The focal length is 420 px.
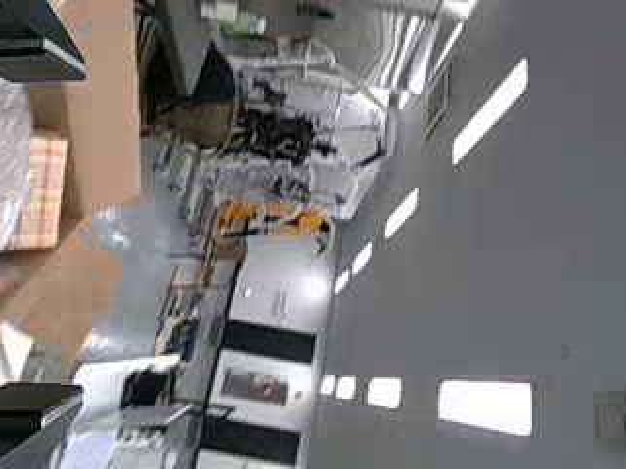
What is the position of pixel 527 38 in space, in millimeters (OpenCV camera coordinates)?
(1700, -1569, 3444)

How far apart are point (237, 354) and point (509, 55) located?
788.4cm

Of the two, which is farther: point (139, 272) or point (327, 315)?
point (327, 315)

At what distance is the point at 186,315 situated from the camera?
5396 mm

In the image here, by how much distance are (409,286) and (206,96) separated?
3.965 m

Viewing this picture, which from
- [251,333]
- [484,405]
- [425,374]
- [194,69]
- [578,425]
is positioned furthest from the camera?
[251,333]

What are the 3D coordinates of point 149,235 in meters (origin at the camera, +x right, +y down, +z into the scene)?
(-1.398, 0.009, 3.540)

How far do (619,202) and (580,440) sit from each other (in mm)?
1202

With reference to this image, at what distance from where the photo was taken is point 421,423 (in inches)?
161.45

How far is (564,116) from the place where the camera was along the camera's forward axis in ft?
9.194

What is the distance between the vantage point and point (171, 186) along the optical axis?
3.803m

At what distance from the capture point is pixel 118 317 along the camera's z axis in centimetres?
320.0

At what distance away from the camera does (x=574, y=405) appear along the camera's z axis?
2.228 m

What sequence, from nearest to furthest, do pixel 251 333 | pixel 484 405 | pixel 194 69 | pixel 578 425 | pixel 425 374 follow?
1. pixel 194 69
2. pixel 578 425
3. pixel 484 405
4. pixel 425 374
5. pixel 251 333

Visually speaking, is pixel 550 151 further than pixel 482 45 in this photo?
No

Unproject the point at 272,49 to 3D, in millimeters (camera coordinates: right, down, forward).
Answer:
(-329, -1504, 3412)

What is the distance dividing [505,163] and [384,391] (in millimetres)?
3260

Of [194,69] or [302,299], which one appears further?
[302,299]

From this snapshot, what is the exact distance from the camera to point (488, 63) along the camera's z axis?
407.0 centimetres

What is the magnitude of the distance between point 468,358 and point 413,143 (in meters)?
3.513

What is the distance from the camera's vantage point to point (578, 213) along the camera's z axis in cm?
248.8

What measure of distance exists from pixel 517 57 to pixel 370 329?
14.239ft

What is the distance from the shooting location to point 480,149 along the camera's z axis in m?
3.931
